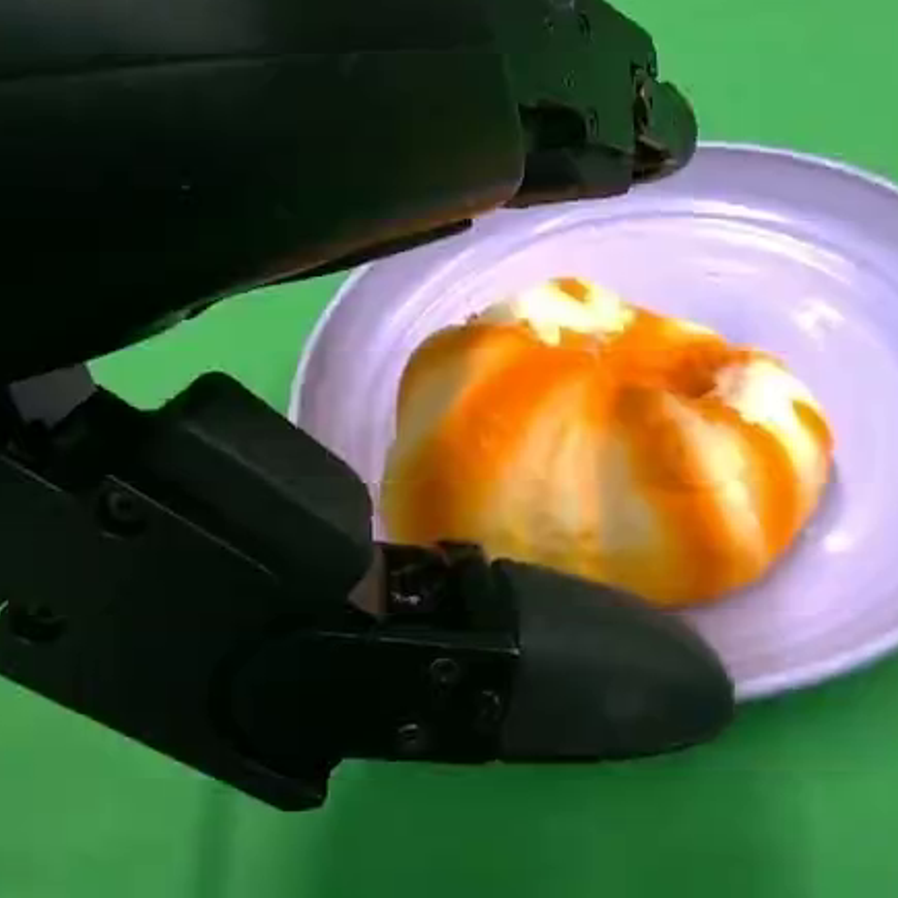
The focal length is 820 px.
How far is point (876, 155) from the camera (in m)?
0.313
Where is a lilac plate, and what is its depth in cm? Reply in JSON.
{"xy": [810, 261], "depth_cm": 26.0}
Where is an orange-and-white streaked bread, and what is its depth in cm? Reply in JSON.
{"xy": [585, 432], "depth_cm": 17.3}
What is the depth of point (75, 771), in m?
0.184
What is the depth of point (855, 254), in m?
0.256
